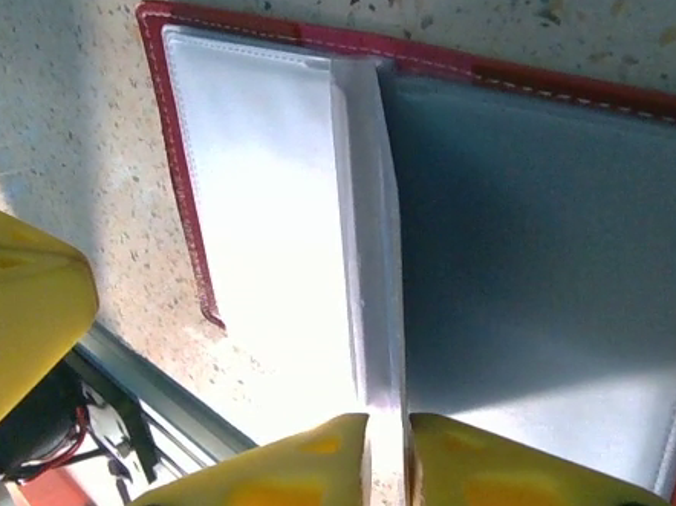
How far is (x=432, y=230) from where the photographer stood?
0.115 meters

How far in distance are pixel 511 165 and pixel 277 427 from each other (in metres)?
0.162

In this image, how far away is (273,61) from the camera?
0.120 m

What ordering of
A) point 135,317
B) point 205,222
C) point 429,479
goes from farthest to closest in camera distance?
1. point 135,317
2. point 205,222
3. point 429,479

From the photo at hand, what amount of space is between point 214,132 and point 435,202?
6.3cm

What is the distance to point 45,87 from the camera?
240mm

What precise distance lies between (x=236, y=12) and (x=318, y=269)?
6.2cm

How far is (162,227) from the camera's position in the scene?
219mm

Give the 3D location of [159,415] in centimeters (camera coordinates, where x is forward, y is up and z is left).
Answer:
(33.3, -8.7, 9.5)

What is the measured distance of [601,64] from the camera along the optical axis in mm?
84

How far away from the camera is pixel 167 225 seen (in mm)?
216

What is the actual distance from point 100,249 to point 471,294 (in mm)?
213

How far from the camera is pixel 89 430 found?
434 mm

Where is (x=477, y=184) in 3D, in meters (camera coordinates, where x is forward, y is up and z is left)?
(0.102, 0.012, -0.024)

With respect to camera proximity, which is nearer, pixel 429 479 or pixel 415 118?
pixel 429 479

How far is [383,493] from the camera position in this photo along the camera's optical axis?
188 millimetres

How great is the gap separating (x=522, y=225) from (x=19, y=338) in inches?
3.58

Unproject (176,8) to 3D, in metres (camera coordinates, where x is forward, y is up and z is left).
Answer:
(0.149, 0.061, 0.040)

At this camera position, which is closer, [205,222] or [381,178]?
[381,178]

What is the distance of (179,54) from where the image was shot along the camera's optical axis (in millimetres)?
142

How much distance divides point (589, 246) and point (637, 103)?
23 millimetres

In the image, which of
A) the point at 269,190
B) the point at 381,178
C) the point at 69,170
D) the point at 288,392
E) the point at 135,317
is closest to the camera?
the point at 381,178
